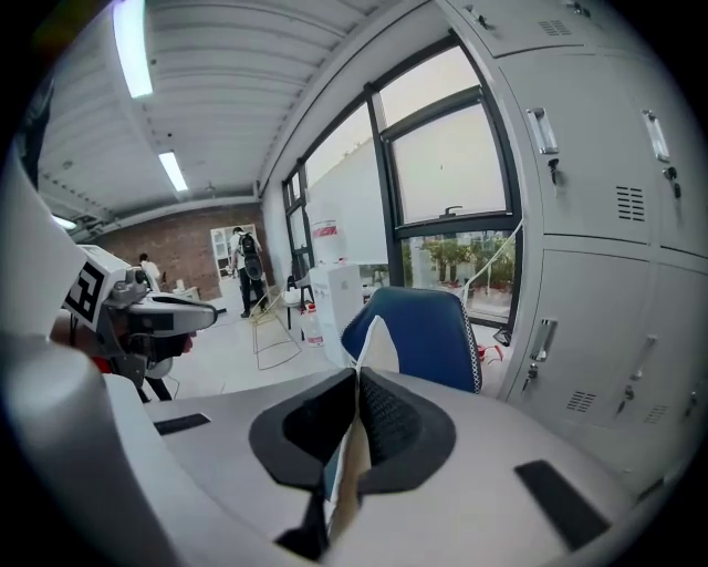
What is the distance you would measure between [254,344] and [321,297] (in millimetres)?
1378

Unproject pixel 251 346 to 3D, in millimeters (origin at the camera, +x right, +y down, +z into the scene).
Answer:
(-1341, 784, 1857)

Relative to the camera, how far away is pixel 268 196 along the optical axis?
320.6cm

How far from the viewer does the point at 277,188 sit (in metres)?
3.085

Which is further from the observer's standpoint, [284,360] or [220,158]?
[220,158]

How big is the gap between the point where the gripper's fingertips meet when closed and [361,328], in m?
0.497

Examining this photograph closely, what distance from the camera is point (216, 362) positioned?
60.16 inches

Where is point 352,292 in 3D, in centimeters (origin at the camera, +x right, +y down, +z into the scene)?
(-3.6, 6.4, 126.9)

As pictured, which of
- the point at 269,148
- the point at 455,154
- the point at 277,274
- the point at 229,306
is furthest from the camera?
the point at 277,274

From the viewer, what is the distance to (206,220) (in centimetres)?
294.5

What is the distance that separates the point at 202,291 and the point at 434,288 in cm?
453.8

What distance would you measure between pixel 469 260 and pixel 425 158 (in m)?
0.826

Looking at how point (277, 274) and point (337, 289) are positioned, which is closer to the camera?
point (337, 289)

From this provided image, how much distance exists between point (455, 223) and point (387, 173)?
714 millimetres

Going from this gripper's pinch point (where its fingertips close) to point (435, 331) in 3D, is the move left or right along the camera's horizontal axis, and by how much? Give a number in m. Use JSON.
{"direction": "right", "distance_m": 0.218}

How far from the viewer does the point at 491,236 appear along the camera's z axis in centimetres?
89.3

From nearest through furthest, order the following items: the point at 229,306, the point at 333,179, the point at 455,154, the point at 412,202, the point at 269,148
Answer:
1. the point at 455,154
2. the point at 412,202
3. the point at 333,179
4. the point at 269,148
5. the point at 229,306

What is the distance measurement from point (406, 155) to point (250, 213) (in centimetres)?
389.4

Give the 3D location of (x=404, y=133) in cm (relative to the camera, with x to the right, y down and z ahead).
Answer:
(38.3, -122.4, 105.7)

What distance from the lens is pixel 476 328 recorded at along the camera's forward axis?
3.245 feet

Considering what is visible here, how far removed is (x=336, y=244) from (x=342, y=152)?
1.381 meters

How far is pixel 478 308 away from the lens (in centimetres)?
111.4

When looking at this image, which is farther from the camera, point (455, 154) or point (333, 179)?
point (333, 179)

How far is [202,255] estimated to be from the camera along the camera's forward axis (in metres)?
2.992

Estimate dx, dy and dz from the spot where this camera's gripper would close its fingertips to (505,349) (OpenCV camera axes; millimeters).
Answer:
(826, 307, 607)

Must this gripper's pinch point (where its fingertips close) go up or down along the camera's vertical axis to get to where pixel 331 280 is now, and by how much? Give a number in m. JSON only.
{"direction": "up", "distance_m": 0.079}

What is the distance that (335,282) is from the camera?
1.162m
